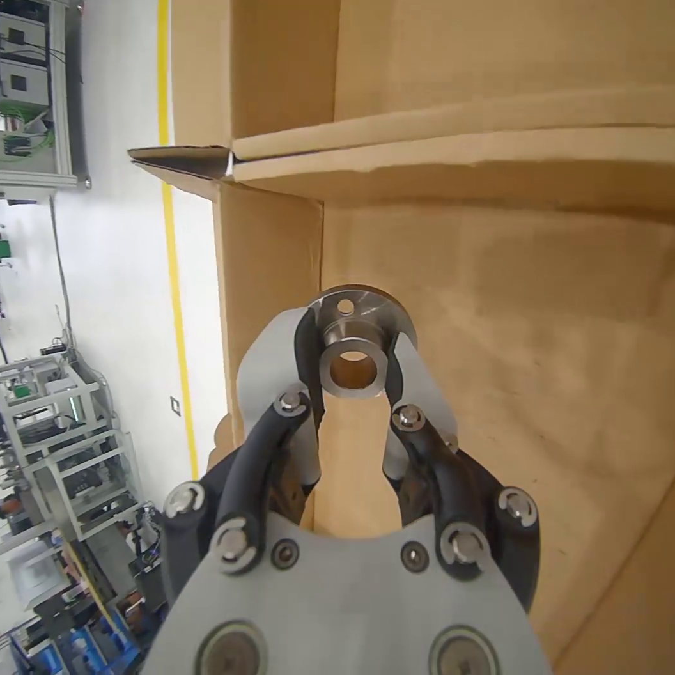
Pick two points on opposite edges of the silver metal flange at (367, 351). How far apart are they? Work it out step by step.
Actual size ≈ 4.5 cm
Edges: (357, 285), (374, 396)
Size in pixels = √((374 - 357)² + (396 - 285)²) = 112 px
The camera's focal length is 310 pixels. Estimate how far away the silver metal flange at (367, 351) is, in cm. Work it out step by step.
Distance from the camera = focal length · actual size / size in pixels = 310 · 4.5 / 112 = 12.5 cm
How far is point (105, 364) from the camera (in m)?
2.77
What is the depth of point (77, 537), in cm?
276.8
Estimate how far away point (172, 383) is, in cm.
205.2
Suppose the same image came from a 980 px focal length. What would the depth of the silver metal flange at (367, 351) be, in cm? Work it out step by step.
Distance from the camera = focal length · actual size / size in pixels = 980 · 4.5 / 112 = 39.4 cm
